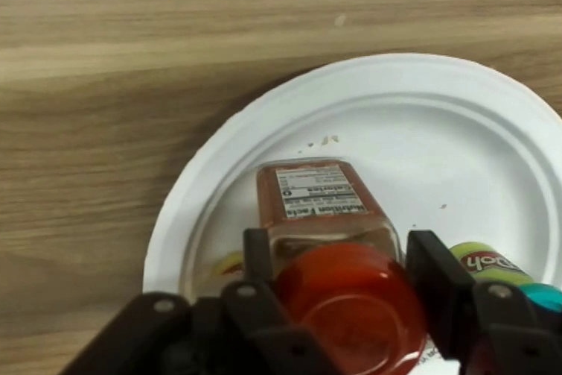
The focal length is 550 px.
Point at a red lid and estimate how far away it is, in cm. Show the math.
Pixel: (343, 288)
Edge pixels: (307, 251), (415, 363)
Apparent span = sqrt((415 - 307)^2 + (363 - 251)^2) = 156 px
Real span: about 4.2 cm
Depth = focal length * real span / apparent span = 550 * 4.2 / 156 = 14.8 cm
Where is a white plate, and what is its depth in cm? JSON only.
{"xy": [462, 150], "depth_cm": 25.4}
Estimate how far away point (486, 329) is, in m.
0.105
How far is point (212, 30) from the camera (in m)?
0.220
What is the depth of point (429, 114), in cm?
23.8
